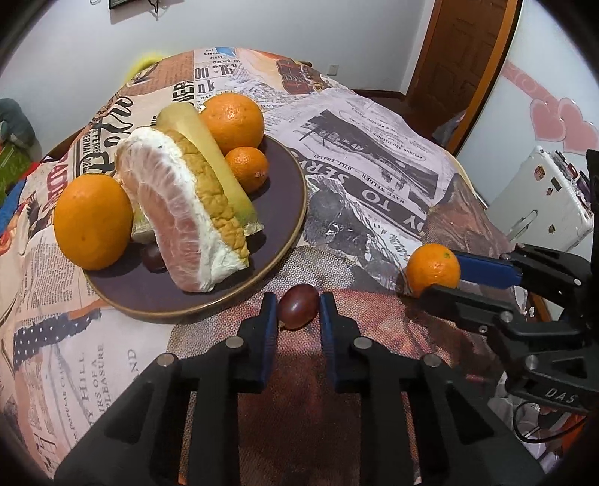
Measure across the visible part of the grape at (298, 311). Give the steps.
Actual size: about 2.5 cm
Edges: (298, 284), (298, 329)
Size in pixels = 329 - 284 = 45 px
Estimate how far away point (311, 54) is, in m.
1.216
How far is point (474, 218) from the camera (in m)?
0.208
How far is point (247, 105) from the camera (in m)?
0.162
